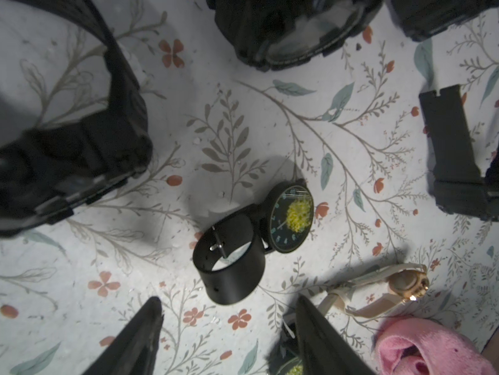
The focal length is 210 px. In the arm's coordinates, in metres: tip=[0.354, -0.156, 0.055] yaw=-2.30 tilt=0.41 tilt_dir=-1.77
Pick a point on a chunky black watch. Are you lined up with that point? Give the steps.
Chunky black watch: at (277, 34)
Going straight down, the gripper lands at: (218, 289)
Error right in the picture ≈ 0.019 m
Error up in the picture ≈ 0.102 m
Picture right, in the arm's axes = (cos(yaw), sin(yaw)) = (cos(-2.30), sin(-2.30)) = (-0.666, -0.746)
Picture up, in the arm's axes = (-sin(yaw), cos(yaw)) = (0.746, -0.666)
Move = error right × picture right + error up × picture up = 0.019 × (-0.666, -0.746) + 0.102 × (0.746, -0.666) = (0.063, -0.082) m
New position = tip + move = (0.354, -0.156) + (0.063, -0.082) = (0.417, -0.238) m
Length of the move = √(0.063² + (-0.082)²) = 0.103 m
Lined up (within 0.02 m)? 0.103 ≥ 0.02, so no
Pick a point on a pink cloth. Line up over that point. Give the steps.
Pink cloth: at (448, 354)
Going straight down, the gripper lands at: (218, 289)
Error right in the picture ≈ 0.218 m
Error up in the picture ≈ -0.118 m
Picture right, in the arm's axes = (cos(yaw), sin(yaw)) = (cos(-2.30), sin(-2.30)) = (-0.666, -0.746)
Picture up, in the arm's axes = (-sin(yaw), cos(yaw)) = (0.746, -0.666)
Move = error right × picture right + error up × picture up = 0.218 × (-0.666, -0.746) + (-0.118) × (0.746, -0.666) = (-0.233, -0.084) m
New position = tip + move = (0.354, -0.156) + (-0.233, -0.084) = (0.121, -0.240) m
Length of the move = √((-0.233)² + (-0.084)²) = 0.248 m
Lined up already (within 0.02 m)? 0.248 ≥ 0.02, so no
